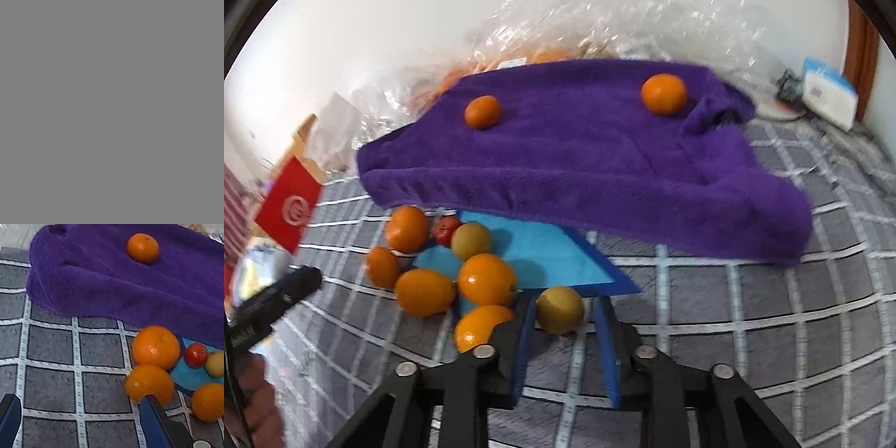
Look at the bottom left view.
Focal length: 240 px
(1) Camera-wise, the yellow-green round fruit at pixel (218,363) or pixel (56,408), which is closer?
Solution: pixel (56,408)
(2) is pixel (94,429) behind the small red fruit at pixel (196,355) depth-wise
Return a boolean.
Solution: False
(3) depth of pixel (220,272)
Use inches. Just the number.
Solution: 14
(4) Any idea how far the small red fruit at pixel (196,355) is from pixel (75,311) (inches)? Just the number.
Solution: 4
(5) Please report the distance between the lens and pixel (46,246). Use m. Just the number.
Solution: 0.18
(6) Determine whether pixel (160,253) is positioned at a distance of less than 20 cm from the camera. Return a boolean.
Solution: False
